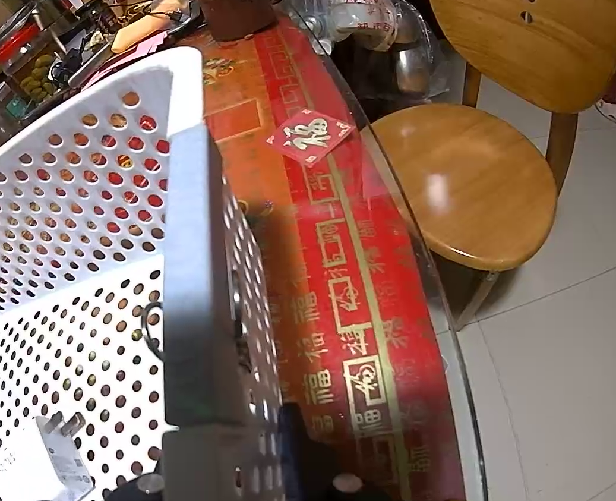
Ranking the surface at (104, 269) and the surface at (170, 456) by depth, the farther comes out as the surface at (104, 269).
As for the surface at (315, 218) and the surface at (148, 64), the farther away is the surface at (315, 218).
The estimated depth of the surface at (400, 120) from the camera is 74.3 cm.
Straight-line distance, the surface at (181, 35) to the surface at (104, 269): 40.0 cm.
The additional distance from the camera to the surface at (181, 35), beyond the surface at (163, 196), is 25.8 cm.
